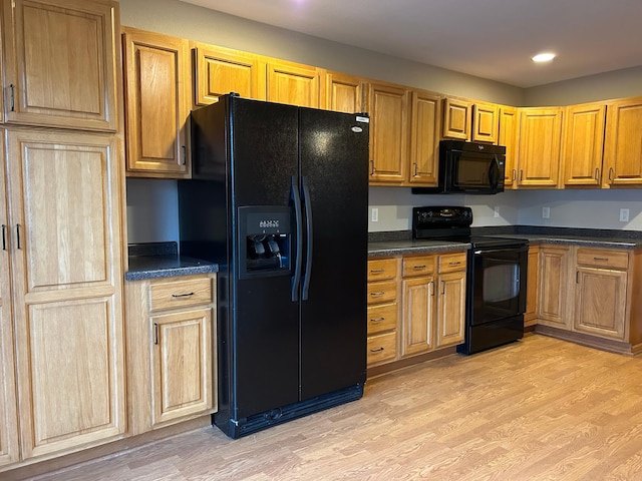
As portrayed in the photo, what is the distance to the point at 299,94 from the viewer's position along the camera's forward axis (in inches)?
120

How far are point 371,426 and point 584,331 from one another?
2461 millimetres

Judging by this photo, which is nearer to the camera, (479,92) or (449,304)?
(449,304)

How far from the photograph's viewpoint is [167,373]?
2.38 meters

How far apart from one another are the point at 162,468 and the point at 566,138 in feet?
13.5

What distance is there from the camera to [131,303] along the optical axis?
88.7 inches

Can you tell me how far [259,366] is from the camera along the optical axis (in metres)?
2.48

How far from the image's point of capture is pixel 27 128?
1946mm

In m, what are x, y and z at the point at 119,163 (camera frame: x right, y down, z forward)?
(-0.93, -0.35, 2.17)

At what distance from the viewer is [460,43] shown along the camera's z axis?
352 centimetres

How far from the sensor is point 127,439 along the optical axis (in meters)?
2.35

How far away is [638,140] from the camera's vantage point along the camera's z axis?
12.6ft

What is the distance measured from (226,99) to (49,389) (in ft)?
5.06

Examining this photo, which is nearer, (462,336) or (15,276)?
(15,276)

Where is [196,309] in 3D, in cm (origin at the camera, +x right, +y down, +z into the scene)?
(-65, 36, 244)

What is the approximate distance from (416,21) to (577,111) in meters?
2.02

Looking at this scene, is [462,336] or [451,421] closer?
[451,421]

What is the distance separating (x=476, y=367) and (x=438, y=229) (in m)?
1.26

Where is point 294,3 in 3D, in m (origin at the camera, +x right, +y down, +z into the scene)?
(-0.16, -1.41, 2.79)

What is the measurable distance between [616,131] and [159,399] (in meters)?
4.03

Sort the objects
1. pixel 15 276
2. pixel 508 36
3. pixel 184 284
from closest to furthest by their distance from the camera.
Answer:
pixel 15 276 < pixel 184 284 < pixel 508 36

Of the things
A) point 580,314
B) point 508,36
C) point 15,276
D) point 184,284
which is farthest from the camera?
point 580,314

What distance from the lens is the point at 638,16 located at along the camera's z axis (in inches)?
115
